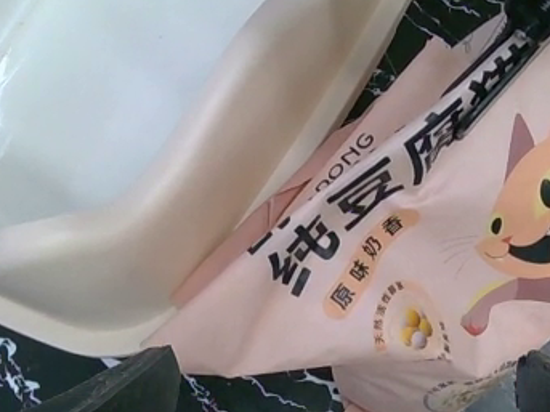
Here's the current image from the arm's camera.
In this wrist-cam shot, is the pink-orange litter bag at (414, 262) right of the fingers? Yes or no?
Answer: Yes.
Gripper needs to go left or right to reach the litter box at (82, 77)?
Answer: left
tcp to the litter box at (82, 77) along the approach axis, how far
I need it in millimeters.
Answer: 293
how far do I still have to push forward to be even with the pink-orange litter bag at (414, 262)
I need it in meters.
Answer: 0.088
